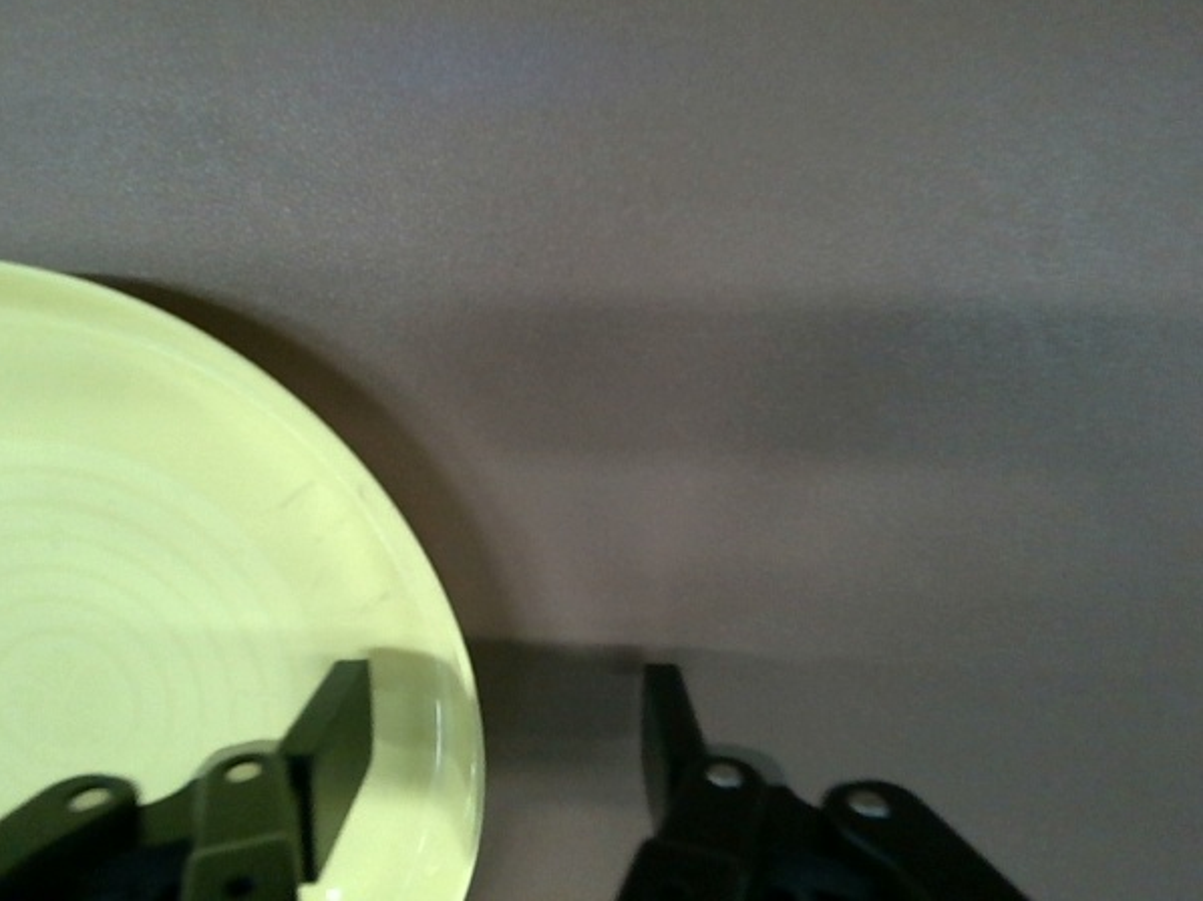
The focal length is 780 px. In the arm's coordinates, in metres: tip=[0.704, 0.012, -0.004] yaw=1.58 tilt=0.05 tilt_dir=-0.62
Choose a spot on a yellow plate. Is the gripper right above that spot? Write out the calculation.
Yellow plate: at (153, 548)
Spot straight below the gripper: (513, 703)
Error right in the image ≈ -0.072 m
Error up in the image ≈ 0.036 m
Image right, in the arm's axes = (cos(yaw), sin(yaw)) = (cos(1.58), sin(1.58)) = (-0.009, 1.000)
Image up, in the arm's axes = (-sin(yaw), cos(yaw)) = (-1.000, -0.009)
Move = error right · image right + error up · image up = -0.072 · (-0.009, 1.000) + 0.036 · (-1.000, -0.009) = (-0.035, -0.072) m
Target = tip + move = (0.704, 0.012) + (-0.035, -0.072) = (0.669, -0.060) m
Distance to move = √((-0.035)² + (-0.072)²) = 0.080 m
Lined up (within 0.02 m)? 0.080 ≥ 0.02, so no
